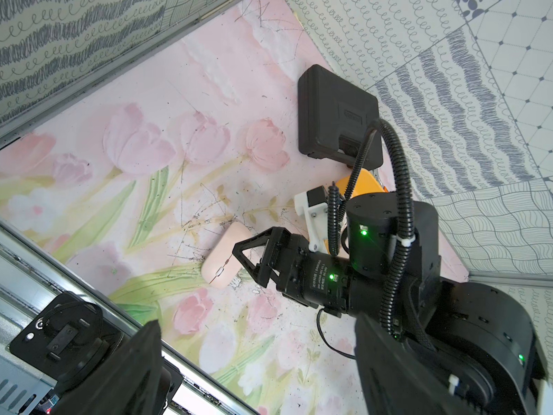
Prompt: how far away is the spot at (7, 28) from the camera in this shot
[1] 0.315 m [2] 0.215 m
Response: 2

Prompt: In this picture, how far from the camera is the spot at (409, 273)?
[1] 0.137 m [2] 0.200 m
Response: 2

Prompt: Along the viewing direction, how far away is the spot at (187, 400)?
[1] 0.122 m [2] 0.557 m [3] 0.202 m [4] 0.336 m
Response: 4

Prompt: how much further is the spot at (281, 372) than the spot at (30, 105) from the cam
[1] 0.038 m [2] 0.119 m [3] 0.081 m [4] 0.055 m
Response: 2

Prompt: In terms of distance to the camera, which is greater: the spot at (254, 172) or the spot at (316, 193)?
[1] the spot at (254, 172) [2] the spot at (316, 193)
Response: 1

